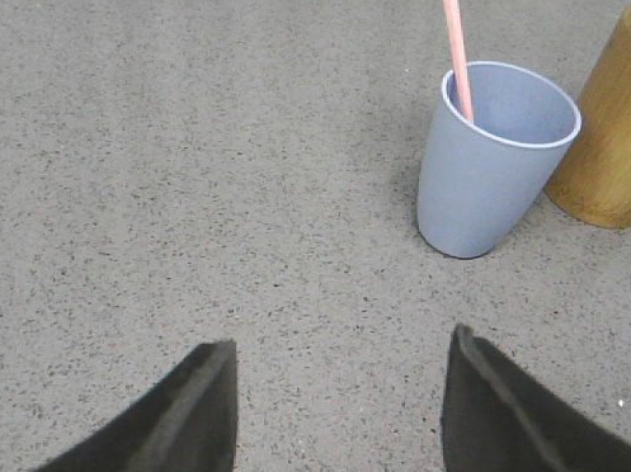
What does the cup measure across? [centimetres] 7.2 cm
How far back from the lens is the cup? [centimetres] 32.9 cm
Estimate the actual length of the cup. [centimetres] 11.8 cm
